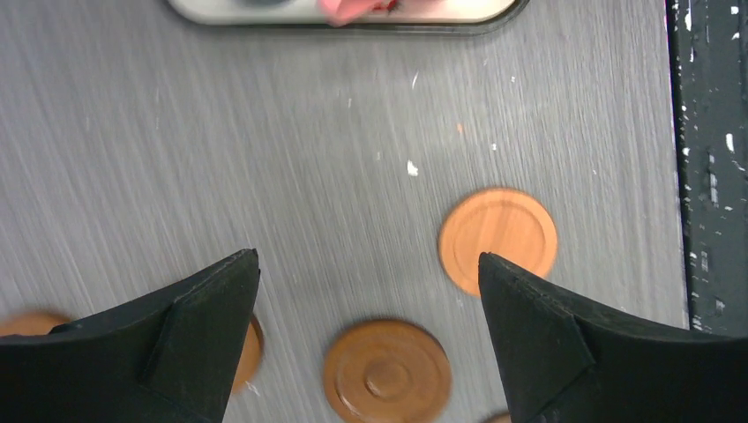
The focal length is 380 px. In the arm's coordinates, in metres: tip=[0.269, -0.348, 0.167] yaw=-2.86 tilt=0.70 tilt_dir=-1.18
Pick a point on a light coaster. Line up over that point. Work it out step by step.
Light coaster: at (498, 239)
Going straight down, the gripper lands at: (389, 202)
Gap right in the picture ≈ 0.085 m
Gap up in the picture ≈ -0.027 m
Picture right, in the arm's axes = (cos(yaw), sin(yaw)) = (cos(-2.86), sin(-2.86)) = (-0.961, -0.278)
Picture up, in the arm's axes = (-sin(yaw), cos(yaw)) = (0.278, -0.961)
Move = gap right * picture right + gap up * picture up = 0.085 * (-0.961, -0.278) + (-0.027) * (0.278, -0.961) = (-0.089, 0.002) m
Goal = tip + move = (0.269, -0.348) + (-0.089, 0.002) = (0.180, -0.346) m
Distance to move = sqrt((-0.089)^2 + 0.002^2) = 0.089 m
Lined up to begin with (within 0.02 m)? 0.089 >= 0.02, so no
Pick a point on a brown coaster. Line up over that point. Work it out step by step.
Brown coaster: at (387, 371)
Going straight down, the gripper lands at: (389, 202)
Gap right in the picture ≈ -0.001 m
Gap up in the picture ≈ -0.142 m
Picture right, in the arm's axes = (cos(yaw), sin(yaw)) = (cos(-2.86), sin(-2.86)) = (-0.961, -0.278)
Picture up, in the arm's axes = (-sin(yaw), cos(yaw)) = (0.278, -0.961)
Move = gap right * picture right + gap up * picture up = -0.001 * (-0.961, -0.278) + (-0.142) * (0.278, -0.961) = (-0.039, 0.137) m
Goal = tip + move = (0.269, -0.348) + (-0.039, 0.137) = (0.230, -0.211) m
Distance to move = sqrt((-0.039)^2 + 0.137^2) = 0.142 m
Lined up to begin with (within 0.02 m)? 0.142 >= 0.02, so no
